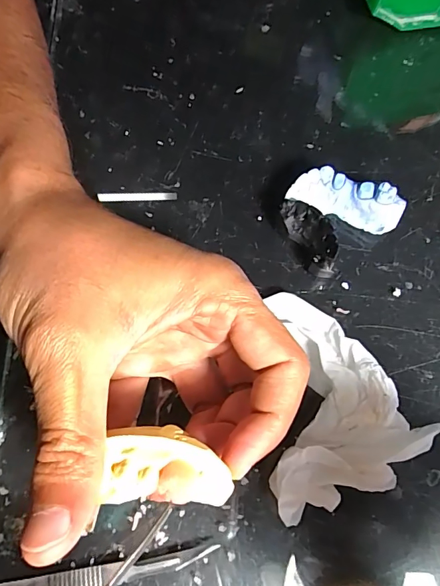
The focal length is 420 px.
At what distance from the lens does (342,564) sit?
185 millimetres

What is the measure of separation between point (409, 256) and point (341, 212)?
46 millimetres

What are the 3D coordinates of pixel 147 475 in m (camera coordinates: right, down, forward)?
(-0.023, 0.058, 0.133)

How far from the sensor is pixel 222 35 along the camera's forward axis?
0.29 meters

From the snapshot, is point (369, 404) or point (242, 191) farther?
point (242, 191)

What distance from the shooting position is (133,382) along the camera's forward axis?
181 millimetres

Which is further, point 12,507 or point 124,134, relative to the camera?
point 124,134

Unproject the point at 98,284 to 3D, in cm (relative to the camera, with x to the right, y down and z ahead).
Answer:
(-4.0, -0.3, 14.0)

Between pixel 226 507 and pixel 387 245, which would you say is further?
pixel 387 245

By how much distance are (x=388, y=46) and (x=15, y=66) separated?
24.0 centimetres

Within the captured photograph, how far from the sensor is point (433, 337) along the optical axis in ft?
0.73

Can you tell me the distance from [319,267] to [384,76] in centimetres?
17.3

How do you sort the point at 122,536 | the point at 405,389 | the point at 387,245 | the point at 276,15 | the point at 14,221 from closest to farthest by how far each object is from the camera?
the point at 14,221
the point at 122,536
the point at 405,389
the point at 387,245
the point at 276,15

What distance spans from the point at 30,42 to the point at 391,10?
0.743 feet

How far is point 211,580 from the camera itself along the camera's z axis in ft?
0.60

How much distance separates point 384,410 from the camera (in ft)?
0.62

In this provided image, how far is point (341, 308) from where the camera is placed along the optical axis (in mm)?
224

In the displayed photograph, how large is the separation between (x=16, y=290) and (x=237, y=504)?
13.4 centimetres

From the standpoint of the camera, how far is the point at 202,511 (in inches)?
7.53

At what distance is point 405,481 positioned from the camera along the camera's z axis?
0.650ft

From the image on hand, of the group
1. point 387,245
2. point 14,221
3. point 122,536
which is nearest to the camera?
point 14,221

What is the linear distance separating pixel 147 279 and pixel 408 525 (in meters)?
0.16

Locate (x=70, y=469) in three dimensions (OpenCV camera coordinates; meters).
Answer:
(-0.042, 0.050, 0.119)
